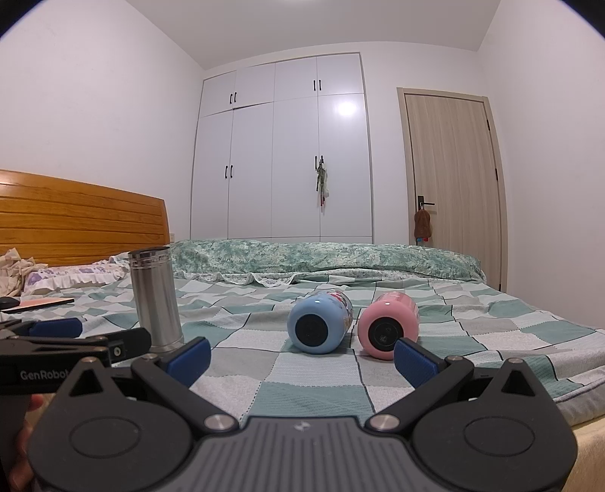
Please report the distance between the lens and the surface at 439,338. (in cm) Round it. It's about 39 centimeters away.
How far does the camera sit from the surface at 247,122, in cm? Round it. Around 237 centimeters.
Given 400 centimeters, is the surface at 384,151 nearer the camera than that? yes
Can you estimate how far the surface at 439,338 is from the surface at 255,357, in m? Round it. ~0.28 meters
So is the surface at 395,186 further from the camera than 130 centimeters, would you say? yes
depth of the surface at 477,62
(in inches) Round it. Its depth is about 72 inches.
